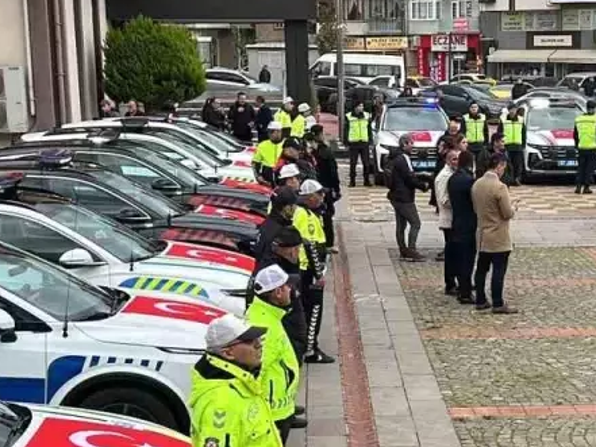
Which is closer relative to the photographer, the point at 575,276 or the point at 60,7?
the point at 575,276

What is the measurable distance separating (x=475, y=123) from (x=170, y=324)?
1734 centimetres

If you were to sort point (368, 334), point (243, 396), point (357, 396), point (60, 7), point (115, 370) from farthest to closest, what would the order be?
point (60, 7)
point (368, 334)
point (357, 396)
point (115, 370)
point (243, 396)

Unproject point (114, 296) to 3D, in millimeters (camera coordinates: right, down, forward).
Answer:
(-1343, 544, 9715)

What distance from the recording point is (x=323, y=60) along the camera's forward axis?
59.5 m

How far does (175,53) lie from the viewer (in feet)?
102

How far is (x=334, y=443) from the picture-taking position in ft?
32.0

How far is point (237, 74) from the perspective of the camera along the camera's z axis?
165 feet

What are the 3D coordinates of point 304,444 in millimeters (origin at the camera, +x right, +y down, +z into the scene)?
(50, 1672, 9718)

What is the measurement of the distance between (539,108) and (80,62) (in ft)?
35.9

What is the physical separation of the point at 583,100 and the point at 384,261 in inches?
750

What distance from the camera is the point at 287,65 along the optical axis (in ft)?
117

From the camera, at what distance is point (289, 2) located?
1315 inches

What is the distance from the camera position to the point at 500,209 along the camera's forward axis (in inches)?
549

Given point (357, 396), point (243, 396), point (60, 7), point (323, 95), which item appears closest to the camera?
point (243, 396)

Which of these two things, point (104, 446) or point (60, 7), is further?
point (60, 7)

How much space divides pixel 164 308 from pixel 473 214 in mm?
6002

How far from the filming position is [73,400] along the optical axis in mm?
8688

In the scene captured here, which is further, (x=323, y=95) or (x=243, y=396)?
(x=323, y=95)

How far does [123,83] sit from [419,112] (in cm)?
789

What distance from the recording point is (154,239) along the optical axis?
40.4 ft

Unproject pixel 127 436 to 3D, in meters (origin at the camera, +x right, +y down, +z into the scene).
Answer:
(-0.88, 1.11, 6.79)

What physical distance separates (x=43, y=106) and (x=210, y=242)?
15656 millimetres
